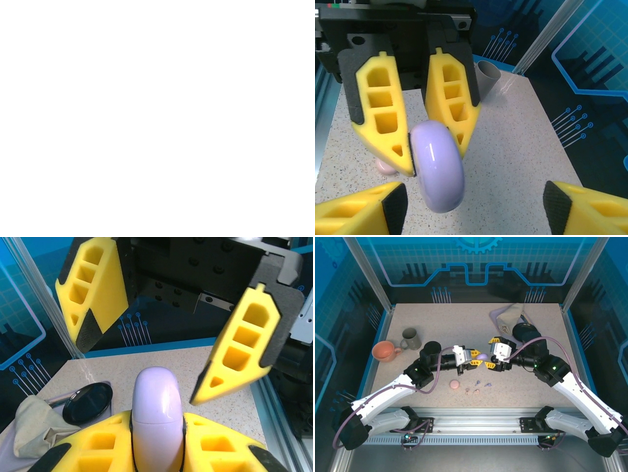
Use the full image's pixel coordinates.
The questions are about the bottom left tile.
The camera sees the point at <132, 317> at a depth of 0.738 meters.
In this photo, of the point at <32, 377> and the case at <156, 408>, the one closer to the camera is the case at <156, 408>.
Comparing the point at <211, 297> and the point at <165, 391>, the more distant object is the point at <211, 297>.
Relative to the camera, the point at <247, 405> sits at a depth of 0.432 meters.
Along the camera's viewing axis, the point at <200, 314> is 0.680 meters out.
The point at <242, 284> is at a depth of 0.119 meters.
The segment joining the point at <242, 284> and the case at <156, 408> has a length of 0.096 meters.
